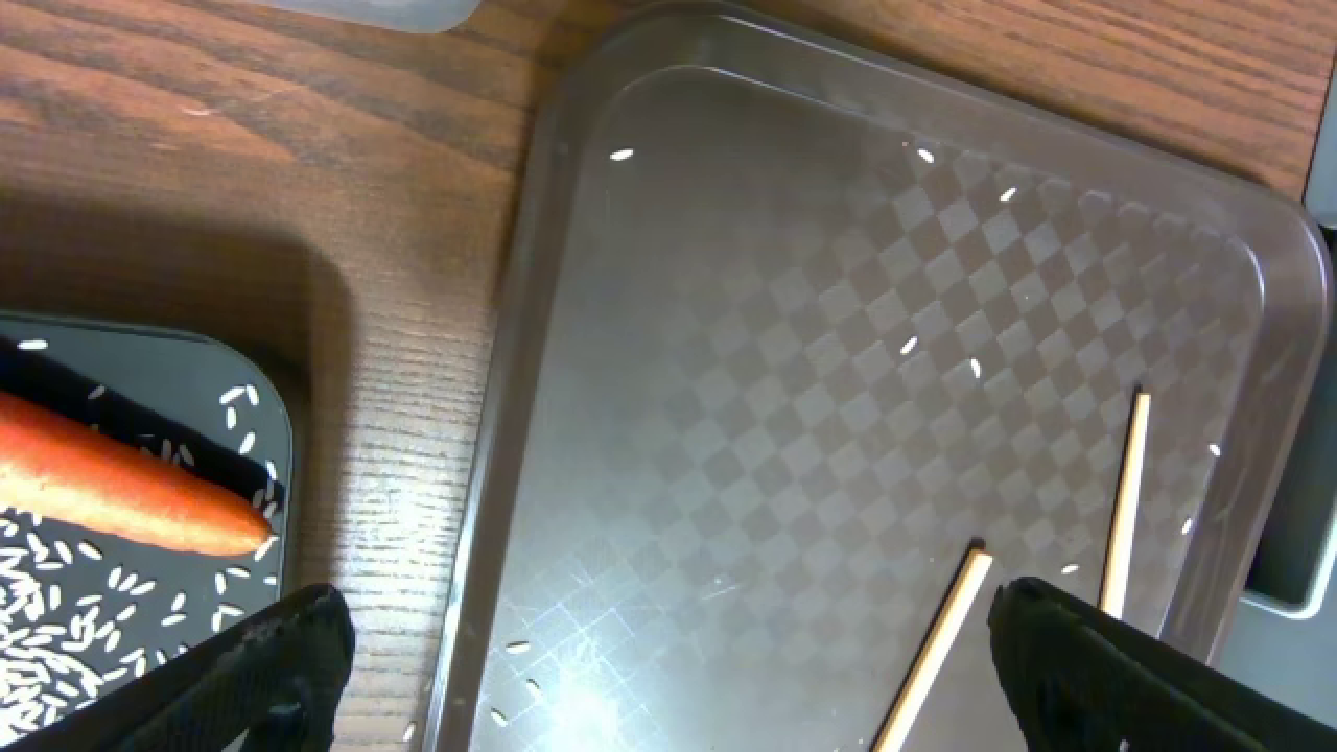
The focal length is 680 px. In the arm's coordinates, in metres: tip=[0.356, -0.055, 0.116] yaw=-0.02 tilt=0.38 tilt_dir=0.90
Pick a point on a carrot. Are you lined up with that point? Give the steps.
Carrot: at (76, 479)
Where the gripper would land: (577, 425)
Gap right in the image ≈ -0.127 m
Gap up in the image ≈ -0.006 m
Image right, in the arm's axes = (cos(yaw), sin(yaw)) = (cos(-0.02), sin(-0.02)) = (1.000, -0.020)
Image up, in the arm's axes = (-sin(yaw), cos(yaw)) = (0.020, 1.000)
Move = gap right × image right + gap up × image up = -0.127 × (1.000, -0.020) + (-0.006) × (0.020, 1.000) = (-0.127, -0.003) m
Target = tip + move = (0.356, -0.055) + (-0.127, -0.003) = (0.229, -0.058) m
Distance to move = √((-0.127)² + (-0.003)²) = 0.127 m
Lined up (within 0.02 m)? 0.127 ≥ 0.02, so no
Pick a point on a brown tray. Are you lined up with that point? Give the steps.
Brown tray: at (865, 274)
Where the gripper would land: (577, 425)
Gap right in the image ≈ 0.094 m
Gap up in the image ≈ 0.048 m
Image right, in the arm's axes = (cos(yaw), sin(yaw)) = (cos(-0.02), sin(-0.02)) = (1.000, -0.020)
Image up, in the arm's axes = (-sin(yaw), cos(yaw)) = (0.020, 1.000)
Move = gap right × image right + gap up × image up = 0.094 × (1.000, -0.020) + 0.048 × (0.020, 1.000) = (0.095, 0.046) m
Target = tip + move = (0.356, -0.055) + (0.095, 0.046) = (0.451, -0.009) m
Distance to move = √(0.095² + 0.046²) = 0.106 m
Lined up (within 0.02 m)? 0.106 ≥ 0.02, so no
